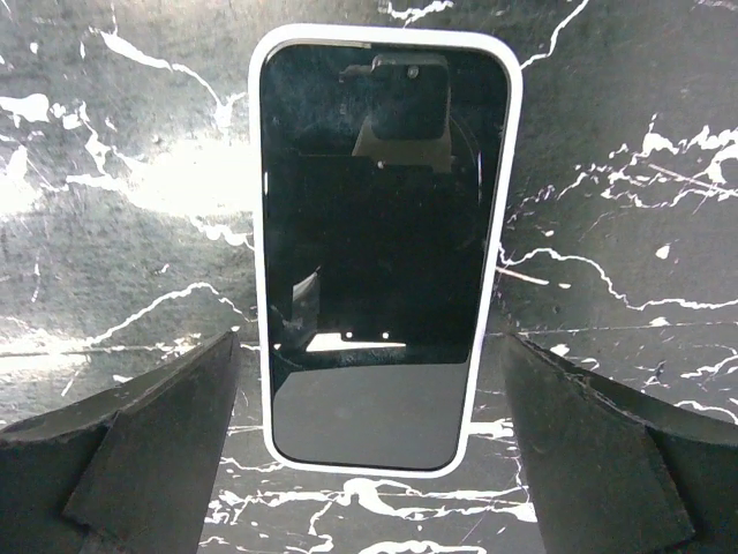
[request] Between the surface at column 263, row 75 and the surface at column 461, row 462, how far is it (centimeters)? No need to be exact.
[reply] 16 centimeters
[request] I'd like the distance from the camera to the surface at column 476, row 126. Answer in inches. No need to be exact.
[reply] 5 inches
